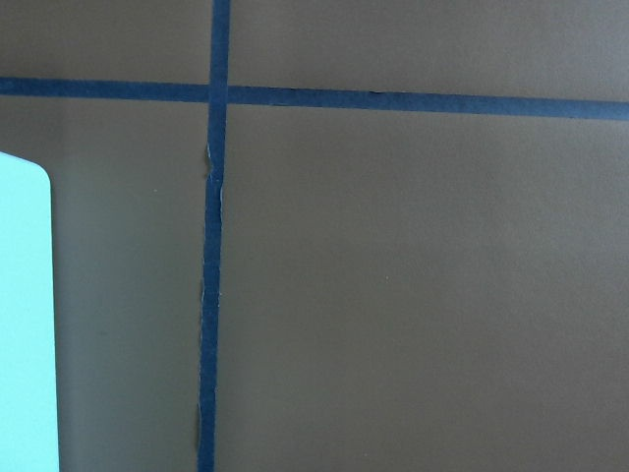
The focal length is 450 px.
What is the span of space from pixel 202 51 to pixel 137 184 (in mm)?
83

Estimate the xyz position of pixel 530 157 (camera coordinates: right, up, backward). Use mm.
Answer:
(123, 44, -260)

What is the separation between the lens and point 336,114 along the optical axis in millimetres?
257

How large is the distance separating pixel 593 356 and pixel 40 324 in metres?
0.311

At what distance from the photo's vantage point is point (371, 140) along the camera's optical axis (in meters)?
0.258

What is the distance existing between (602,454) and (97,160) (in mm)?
342

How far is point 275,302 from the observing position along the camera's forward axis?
0.861 ft

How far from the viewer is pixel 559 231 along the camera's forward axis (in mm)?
262

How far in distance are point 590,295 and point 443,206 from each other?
0.101 m

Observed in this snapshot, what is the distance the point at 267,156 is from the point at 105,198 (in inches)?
3.74

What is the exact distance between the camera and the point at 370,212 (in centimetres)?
26.0

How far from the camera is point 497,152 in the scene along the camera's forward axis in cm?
25.9

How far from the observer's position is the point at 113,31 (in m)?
0.253

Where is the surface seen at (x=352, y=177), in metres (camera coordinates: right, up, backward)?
(0.021, 0.033, -0.259)

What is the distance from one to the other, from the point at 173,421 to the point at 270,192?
0.145 meters

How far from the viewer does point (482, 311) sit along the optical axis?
264 mm

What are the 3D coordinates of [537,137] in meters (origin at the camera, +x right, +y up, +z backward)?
(0.126, 0.056, -0.259)

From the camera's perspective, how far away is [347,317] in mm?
263
